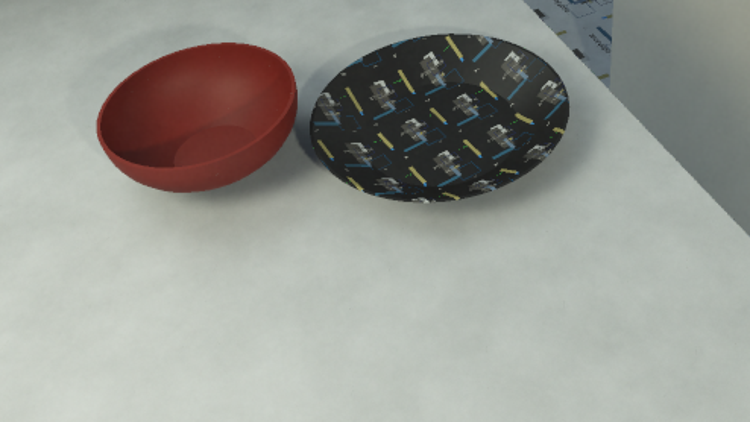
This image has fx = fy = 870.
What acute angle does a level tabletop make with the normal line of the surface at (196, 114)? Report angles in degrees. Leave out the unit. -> 57
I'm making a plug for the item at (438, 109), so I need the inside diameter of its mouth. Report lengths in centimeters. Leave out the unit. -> 22.2
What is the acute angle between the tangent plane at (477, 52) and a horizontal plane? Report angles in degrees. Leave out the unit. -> 32
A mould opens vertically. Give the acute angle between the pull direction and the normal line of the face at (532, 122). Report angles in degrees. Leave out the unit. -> 32
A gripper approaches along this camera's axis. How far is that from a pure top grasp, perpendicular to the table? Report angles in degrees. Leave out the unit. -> 45
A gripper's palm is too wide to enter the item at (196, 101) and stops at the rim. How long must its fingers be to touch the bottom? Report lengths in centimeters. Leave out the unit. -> 6.0
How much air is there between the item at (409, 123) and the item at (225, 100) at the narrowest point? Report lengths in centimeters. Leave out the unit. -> 1.4
